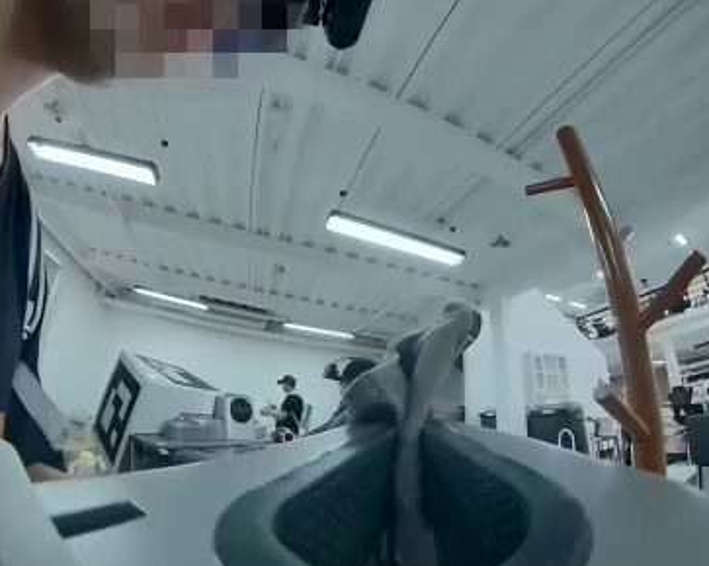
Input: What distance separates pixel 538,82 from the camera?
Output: Measured from the camera, pixel 538,82 is 1.23 metres away.
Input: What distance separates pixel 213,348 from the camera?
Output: Measured from the camera, pixel 213,348 is 4.62 metres away.
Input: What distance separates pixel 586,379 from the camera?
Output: Measured from the camera, pixel 586,379 is 3.96 metres away.
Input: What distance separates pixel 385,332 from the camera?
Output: Measured from the camera, pixel 385,332 is 4.48 metres away.
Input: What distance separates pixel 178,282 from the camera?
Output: Measured from the camera, pixel 178,282 is 4.35 metres away.
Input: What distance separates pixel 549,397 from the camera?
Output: Measured from the camera, pixel 549,397 is 3.60 metres away.
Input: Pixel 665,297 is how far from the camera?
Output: From the lens, pixel 665,297 is about 0.19 metres away.
